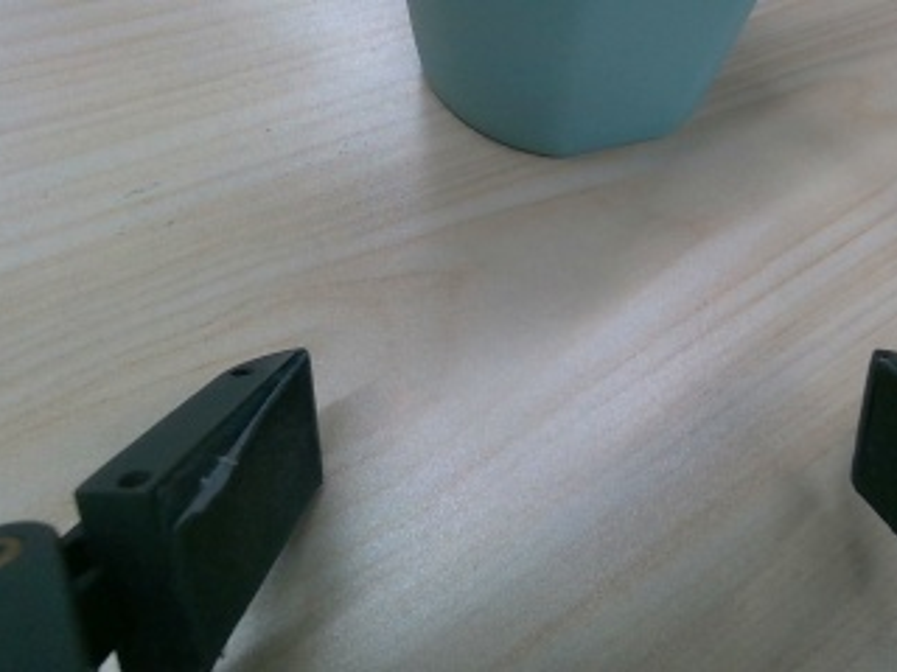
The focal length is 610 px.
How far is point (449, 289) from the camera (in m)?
0.118
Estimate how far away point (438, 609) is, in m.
0.092
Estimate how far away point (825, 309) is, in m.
0.124
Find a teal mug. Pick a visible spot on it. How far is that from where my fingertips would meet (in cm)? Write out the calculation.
Where the fingertips would meet: at (576, 376), depth ≈ 11.4 cm
Teal mug: at (570, 77), depth ≈ 11.4 cm
Forward = object depth - fingertip depth = 11.4 - 11.4 = 0.0 cm
Right of the fingertips ≈ -0.1 cm
Down from the fingertips ≈ -5.6 cm
Straight-line distance = √(forward² + right² + down²) = √(0.0² + (-0.1)² + (-5.6)²) = 5.6 cm
